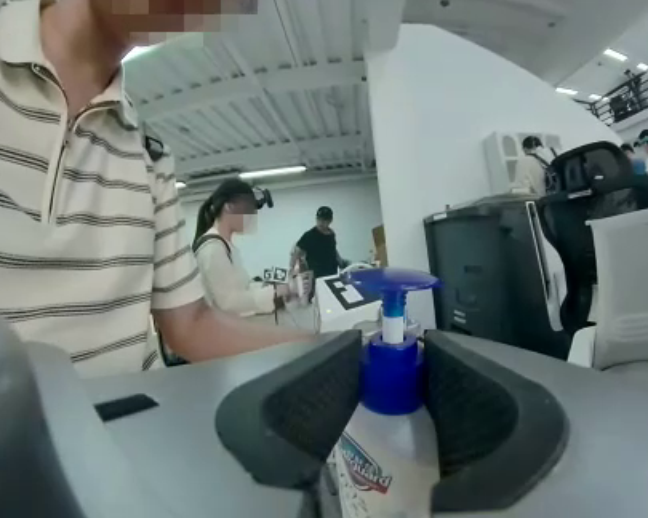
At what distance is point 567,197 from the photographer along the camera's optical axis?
0.558 meters

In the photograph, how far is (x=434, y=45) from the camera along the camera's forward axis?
6.673 feet

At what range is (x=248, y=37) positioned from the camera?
1505mm

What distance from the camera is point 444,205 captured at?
215.7 cm

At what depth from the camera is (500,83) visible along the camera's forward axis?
192.8 centimetres

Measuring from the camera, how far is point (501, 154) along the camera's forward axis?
1861 millimetres

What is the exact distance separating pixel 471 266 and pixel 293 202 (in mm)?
3906

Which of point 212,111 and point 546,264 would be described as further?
point 212,111

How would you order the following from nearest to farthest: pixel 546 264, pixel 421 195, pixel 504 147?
pixel 546 264
pixel 421 195
pixel 504 147

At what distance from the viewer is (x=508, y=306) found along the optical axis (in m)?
0.962

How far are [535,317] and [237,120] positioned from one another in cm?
366.6

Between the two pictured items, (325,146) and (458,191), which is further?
(325,146)

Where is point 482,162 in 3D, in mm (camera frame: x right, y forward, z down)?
(1668, 2070, -1012)

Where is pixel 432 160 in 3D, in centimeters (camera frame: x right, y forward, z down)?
(107.7, 213.3, -98.9)

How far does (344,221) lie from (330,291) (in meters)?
4.289

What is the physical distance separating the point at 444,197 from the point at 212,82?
2669 mm

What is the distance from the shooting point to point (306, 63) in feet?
6.130
